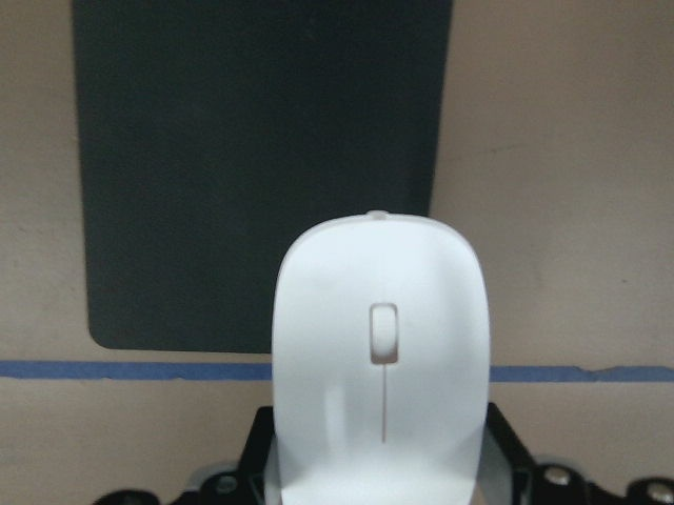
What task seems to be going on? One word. Moving
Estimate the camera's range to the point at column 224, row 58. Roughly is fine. 21 cm
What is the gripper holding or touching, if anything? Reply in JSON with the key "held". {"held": "white computer mouse"}
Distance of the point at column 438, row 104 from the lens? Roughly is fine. 23 cm
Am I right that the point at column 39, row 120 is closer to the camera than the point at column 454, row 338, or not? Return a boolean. False
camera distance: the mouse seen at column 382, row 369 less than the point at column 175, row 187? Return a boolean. True
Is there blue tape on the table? Yes, a strip of blue tape runs across the table.
